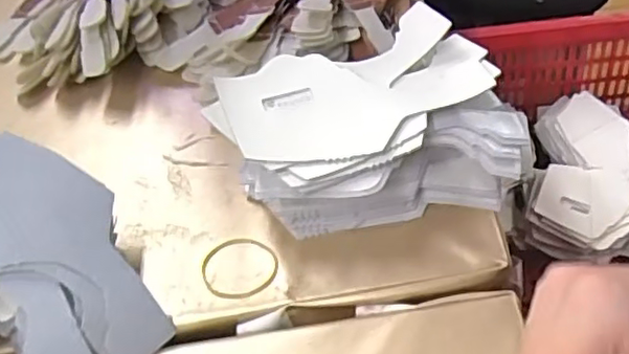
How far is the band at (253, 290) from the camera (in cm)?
42.1
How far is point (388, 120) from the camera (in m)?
0.416
